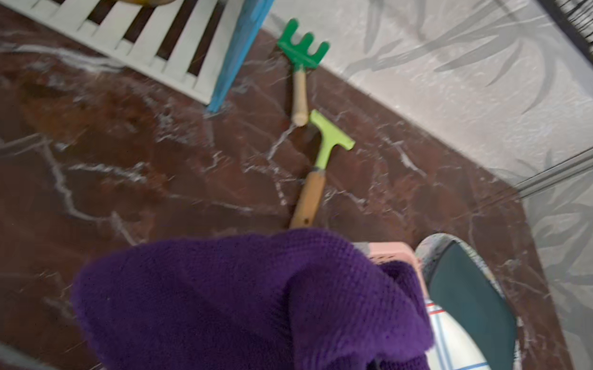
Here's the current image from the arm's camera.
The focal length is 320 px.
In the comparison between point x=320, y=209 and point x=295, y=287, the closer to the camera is point x=295, y=287.
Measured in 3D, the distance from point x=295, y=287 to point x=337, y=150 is 16 inches.
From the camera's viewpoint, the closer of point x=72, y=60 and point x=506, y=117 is point x=72, y=60.
